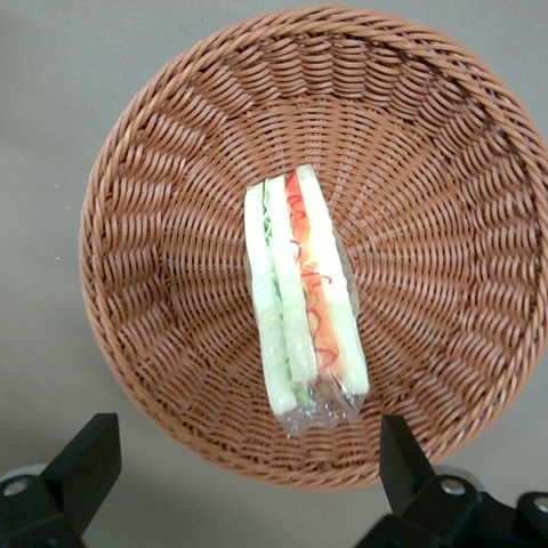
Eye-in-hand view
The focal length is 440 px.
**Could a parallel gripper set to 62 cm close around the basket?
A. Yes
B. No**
A. Yes

